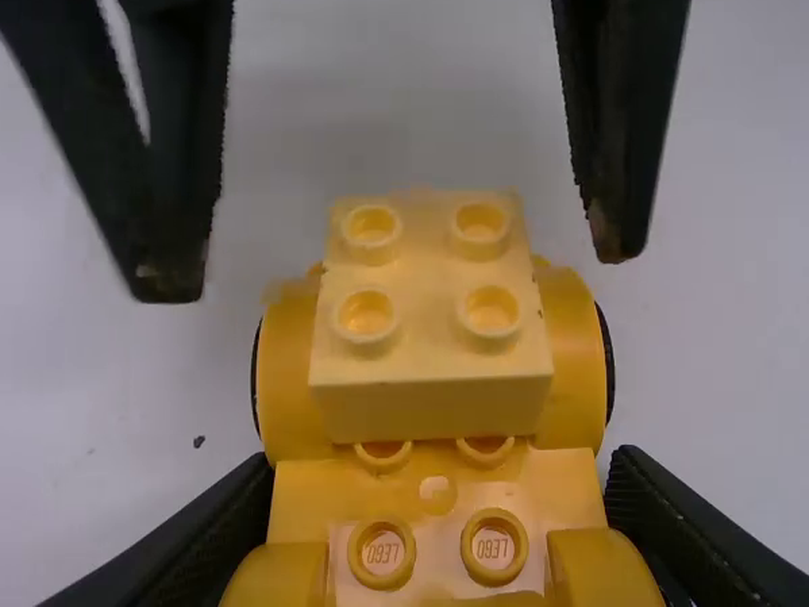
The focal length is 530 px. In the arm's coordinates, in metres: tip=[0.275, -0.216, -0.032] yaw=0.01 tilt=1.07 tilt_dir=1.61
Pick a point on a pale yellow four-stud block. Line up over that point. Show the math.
Pale yellow four-stud block: pixel (434, 310)
Spot straight below the gripper: (446, 479)
Gap right in the image ≈ 0.001 m
Gap up in the image ≈ 0.014 m
Image right, in the arm's axes = (cos(yaw), sin(yaw)) = (cos(0.01), sin(0.01)) = (1.000, 0.010)
Image up, in the arm's axes = (-sin(yaw), cos(yaw)) = (-0.010, 1.000)
Move = gap right × image right + gap up × image up = 0.001 × (1.000, 0.010) + 0.014 × (-0.010, 1.000) = (0.001, 0.014) m
Target = tip + move = (0.275, -0.216) + (0.001, 0.014) = (0.276, -0.202) m
Length of the move = √(0.001² + 0.014²) = 0.014 m
Lined up to begin with (within 0.02 m)? 0.014 < 0.02, so yes
